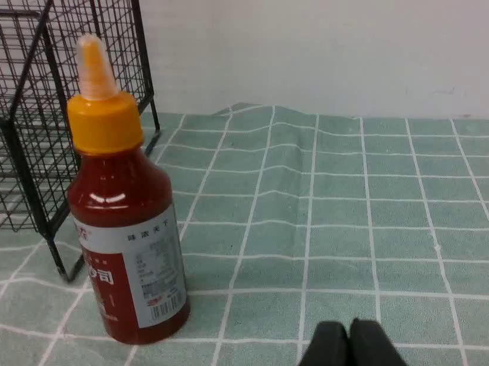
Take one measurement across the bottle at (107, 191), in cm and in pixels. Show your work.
True size: about 4.9 cm
Endpoints: (68, 202), (166, 175)
Size in the image = sqrt((166 - 68)^2 + (202 - 175)^2) = 102 px
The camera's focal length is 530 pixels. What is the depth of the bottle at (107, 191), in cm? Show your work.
Depth = focal length * true size / size in the image = 530 * 4.9 / 102 = 25.5 cm
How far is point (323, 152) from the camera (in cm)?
52.1
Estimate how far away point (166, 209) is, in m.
0.279
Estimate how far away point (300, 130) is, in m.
0.554
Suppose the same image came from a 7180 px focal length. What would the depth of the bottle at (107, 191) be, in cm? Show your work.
Depth = focal length * true size / size in the image = 7180 * 4.9 / 102 = 344.9 cm
